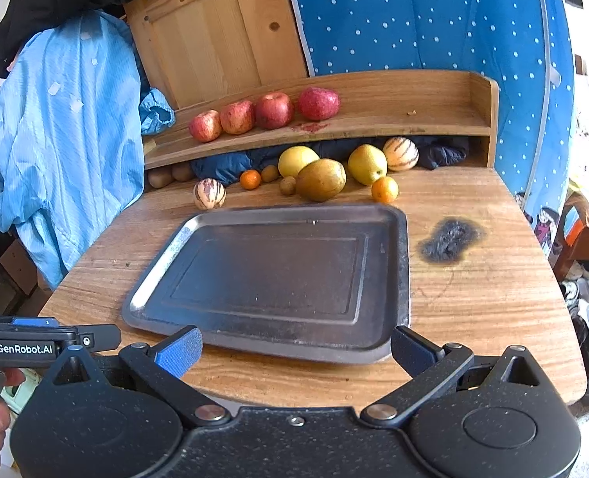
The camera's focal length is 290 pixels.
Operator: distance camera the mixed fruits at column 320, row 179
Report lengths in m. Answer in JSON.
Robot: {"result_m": 0.356}
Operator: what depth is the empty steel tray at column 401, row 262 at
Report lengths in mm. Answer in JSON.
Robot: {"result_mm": 256}
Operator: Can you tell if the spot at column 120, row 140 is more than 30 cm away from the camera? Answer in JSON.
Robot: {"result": true}
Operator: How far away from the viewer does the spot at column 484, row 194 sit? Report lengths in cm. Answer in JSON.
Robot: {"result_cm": 32.6}
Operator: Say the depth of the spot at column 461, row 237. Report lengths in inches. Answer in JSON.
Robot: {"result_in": 11.0}
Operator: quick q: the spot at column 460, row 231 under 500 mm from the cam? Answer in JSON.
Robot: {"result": true}
